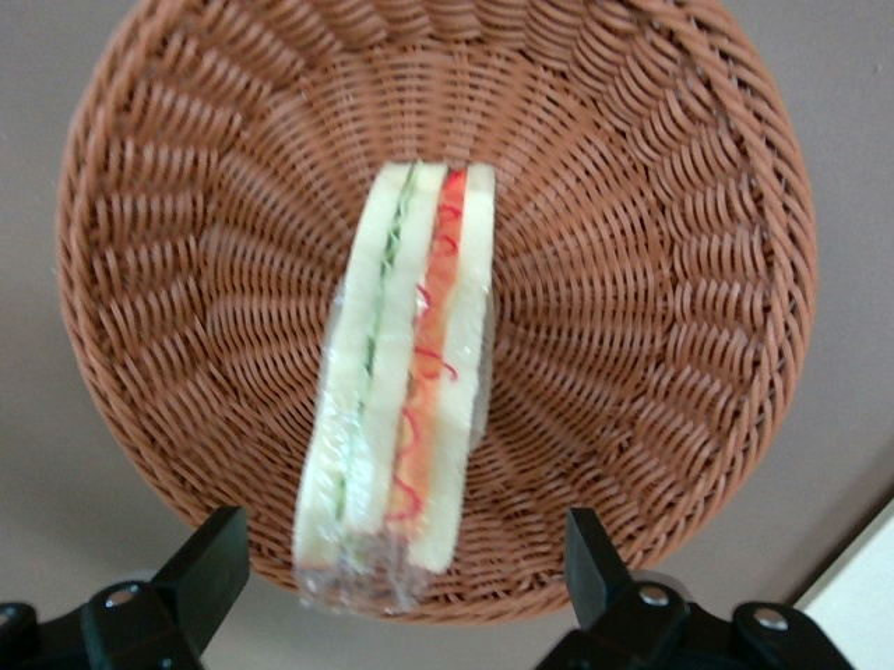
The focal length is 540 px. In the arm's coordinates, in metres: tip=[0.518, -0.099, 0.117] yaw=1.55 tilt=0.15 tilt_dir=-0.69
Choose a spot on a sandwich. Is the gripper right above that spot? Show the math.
Sandwich: at (402, 392)
Going straight down, the gripper lands at: (410, 515)
Error right in the picture ≈ -0.004 m
Error up in the picture ≈ 0.033 m
Picture right, in the arm's axes = (cos(yaw), sin(yaw)) = (cos(1.55), sin(1.55)) = (0.021, 1.000)
Picture up, in the arm's axes = (-sin(yaw), cos(yaw)) = (-1.000, 0.021)
Move = error right × picture right + error up × picture up = -0.004 × (0.021, 1.000) + 0.033 × (-1.000, 0.021) = (-0.033, -0.003) m
Goal = tip + move = (0.518, -0.099) + (-0.033, -0.003) = (0.485, -0.102) m
Length of the move = √((-0.033)² + (-0.003)²) = 0.033 m
Lined up (within 0.02 m)? 0.033 ≥ 0.02, so no
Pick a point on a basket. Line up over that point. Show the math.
Basket: at (655, 279)
Going straight down, the gripper lands at: (410, 515)
Error right in the picture ≈ 0.095 m
Error up in the picture ≈ 0.054 m
Picture right, in the arm's axes = (cos(yaw), sin(yaw)) = (cos(1.55), sin(1.55)) = (0.021, 1.000)
Picture up, in the arm's axes = (-sin(yaw), cos(yaw)) = (-1.000, 0.021)
Move = error right × picture right + error up × picture up = 0.095 × (0.021, 1.000) + 0.054 × (-1.000, 0.021) = (-0.052, 0.096) m
Goal = tip + move = (0.518, -0.099) + (-0.052, 0.096) = (0.466, -0.003) m
Length of the move = √((-0.052)² + 0.096²) = 0.109 m
Lined up to begin with (within 0.02 m)? 0.109 ≥ 0.02, so no
